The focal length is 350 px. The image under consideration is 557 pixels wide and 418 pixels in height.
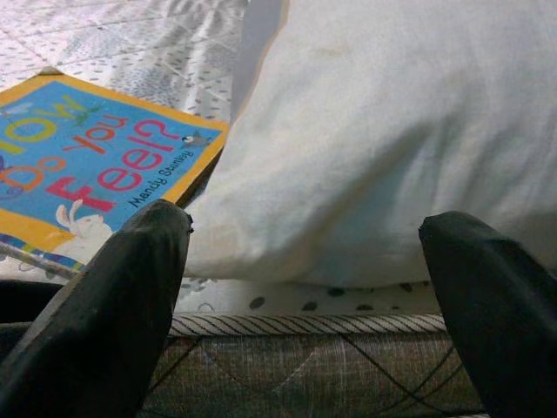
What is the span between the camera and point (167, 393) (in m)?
0.175

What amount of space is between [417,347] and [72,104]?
320 mm

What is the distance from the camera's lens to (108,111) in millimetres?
303

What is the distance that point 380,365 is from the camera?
17.9 centimetres

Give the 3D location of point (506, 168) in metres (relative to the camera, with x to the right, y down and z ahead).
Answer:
(0.082, -0.014, 0.127)

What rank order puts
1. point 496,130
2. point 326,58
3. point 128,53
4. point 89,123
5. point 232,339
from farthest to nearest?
point 128,53 → point 89,123 → point 232,339 → point 326,58 → point 496,130

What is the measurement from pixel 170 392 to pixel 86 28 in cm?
46.9

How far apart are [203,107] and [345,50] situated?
8.64 inches

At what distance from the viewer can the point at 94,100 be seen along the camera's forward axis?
31.4 centimetres

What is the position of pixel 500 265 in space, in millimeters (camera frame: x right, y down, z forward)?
(43, 11, 68)

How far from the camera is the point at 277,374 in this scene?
0.572ft

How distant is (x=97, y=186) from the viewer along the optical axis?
232 mm

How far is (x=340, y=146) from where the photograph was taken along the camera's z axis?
0.424ft

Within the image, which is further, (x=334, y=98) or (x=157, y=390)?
(x=157, y=390)

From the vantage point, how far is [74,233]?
0.664 ft

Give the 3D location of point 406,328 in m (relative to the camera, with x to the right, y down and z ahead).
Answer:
(0.063, 0.061, 0.176)

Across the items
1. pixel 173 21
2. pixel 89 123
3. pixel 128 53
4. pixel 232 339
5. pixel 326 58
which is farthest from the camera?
pixel 173 21

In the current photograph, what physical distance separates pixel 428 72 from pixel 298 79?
0.178ft

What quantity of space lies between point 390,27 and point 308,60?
3.6 centimetres

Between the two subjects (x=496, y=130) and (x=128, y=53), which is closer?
(x=496, y=130)

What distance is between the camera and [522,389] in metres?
0.063

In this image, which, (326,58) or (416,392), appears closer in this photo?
(326,58)

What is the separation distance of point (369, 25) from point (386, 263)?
100mm
